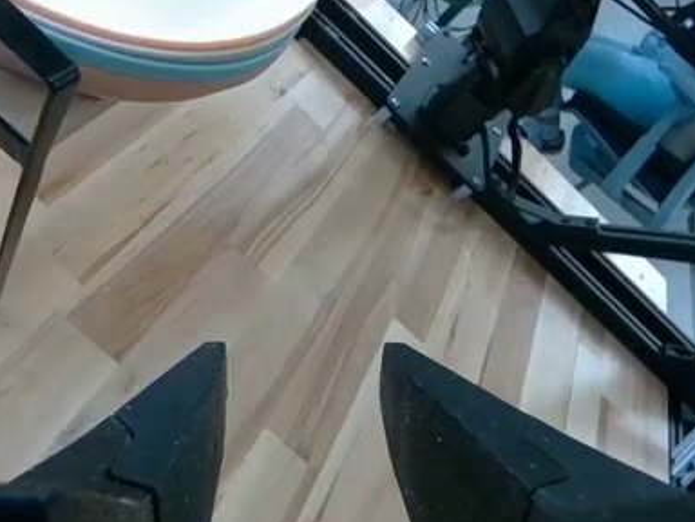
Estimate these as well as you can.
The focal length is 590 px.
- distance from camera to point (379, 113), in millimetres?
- 573 millimetres
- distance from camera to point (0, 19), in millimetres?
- 139 millimetres
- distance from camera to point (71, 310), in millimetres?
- 297 millimetres
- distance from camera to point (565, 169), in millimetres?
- 2194 millimetres
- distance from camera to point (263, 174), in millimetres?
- 440 millimetres
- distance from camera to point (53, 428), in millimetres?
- 264 millimetres
